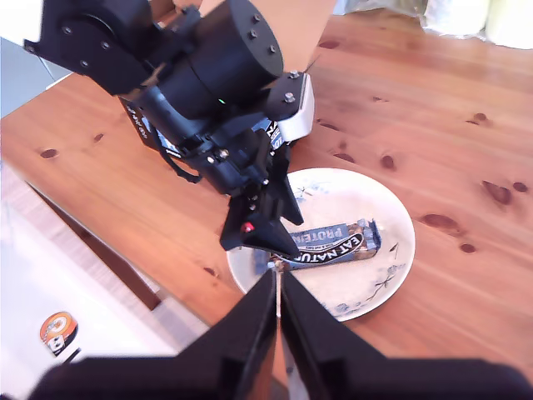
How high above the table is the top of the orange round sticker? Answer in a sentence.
Measured up from the table, the highest point of the orange round sticker is at 0.9in.
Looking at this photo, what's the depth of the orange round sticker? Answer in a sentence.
The image puts the orange round sticker at a depth of 15.6in.
